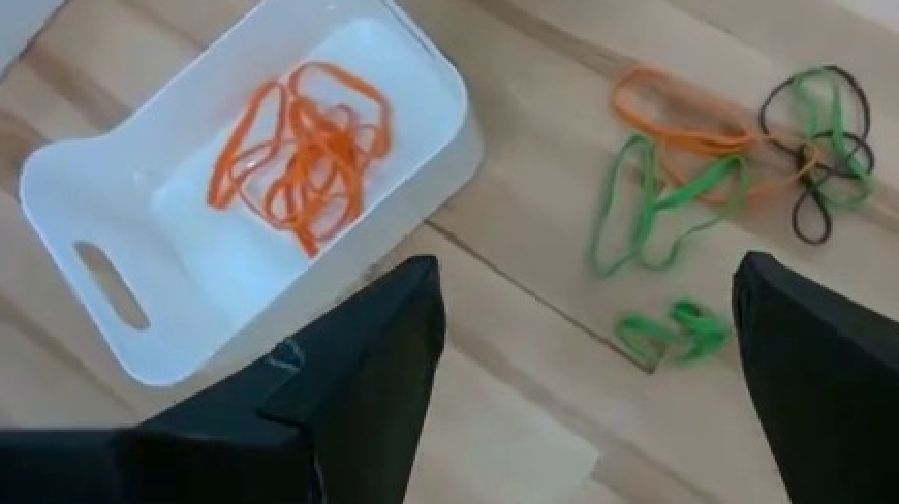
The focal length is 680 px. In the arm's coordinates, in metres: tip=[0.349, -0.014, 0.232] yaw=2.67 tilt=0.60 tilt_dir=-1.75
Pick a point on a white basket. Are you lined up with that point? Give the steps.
White basket: at (211, 269)
Where the gripper would land if it went straight down: (652, 313)
Error right in the image ≈ -0.243 m
Error up in the image ≈ 0.023 m
Image right, in the arm's axes = (cos(yaw), sin(yaw)) = (cos(2.67), sin(2.67)) = (-0.891, 0.454)
Image up, in the arm's axes = (-sin(yaw), cos(yaw)) = (-0.454, -0.891)
Move = error right × image right + error up × image up = -0.243 × (-0.891, 0.454) + 0.023 × (-0.454, -0.891) = (0.206, -0.131) m
Goal = tip + move = (0.349, -0.014) + (0.206, -0.131) = (0.555, -0.145) m
Length of the move = √(0.206² + (-0.131)²) = 0.244 m
Lined up (within 0.02 m)? 0.244 ≥ 0.02, so no
